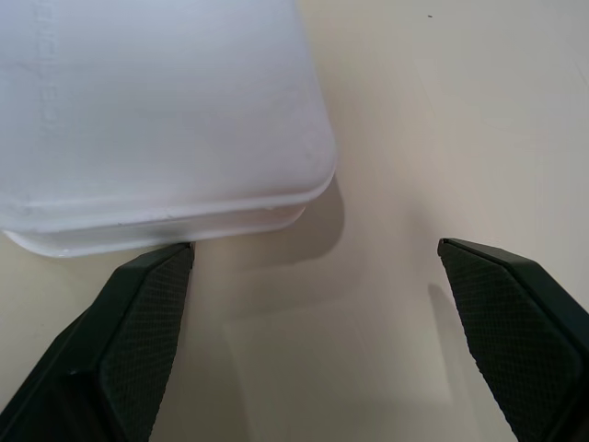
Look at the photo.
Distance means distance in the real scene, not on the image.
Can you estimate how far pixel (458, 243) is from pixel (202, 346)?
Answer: Estimated: 7.2 centimetres.
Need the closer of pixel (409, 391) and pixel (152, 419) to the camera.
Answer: Should be pixel (152, 419).
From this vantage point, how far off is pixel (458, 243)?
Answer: I'd say 9.3 centimetres.
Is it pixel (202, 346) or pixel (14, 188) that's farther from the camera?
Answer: Pixel (202, 346) is the more distant one.
